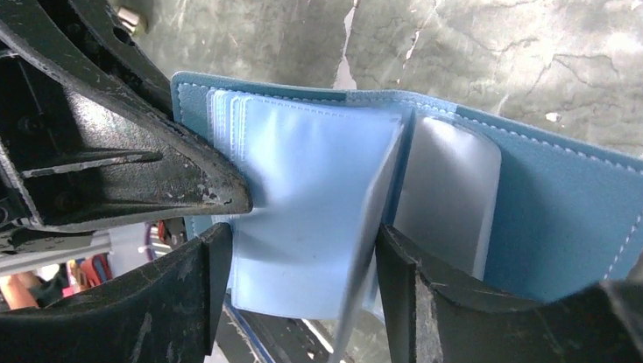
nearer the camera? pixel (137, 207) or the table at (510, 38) The table at (510, 38).
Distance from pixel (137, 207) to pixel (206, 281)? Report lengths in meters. approx 0.048 m
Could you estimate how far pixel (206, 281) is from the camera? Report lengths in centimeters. 11.4 cm.
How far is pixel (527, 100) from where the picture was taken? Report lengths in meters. It's roughly 0.116 m from the lens.
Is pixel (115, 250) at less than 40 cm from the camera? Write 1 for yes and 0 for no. 0
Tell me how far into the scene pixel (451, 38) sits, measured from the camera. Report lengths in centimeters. 13.2 cm, roughly.
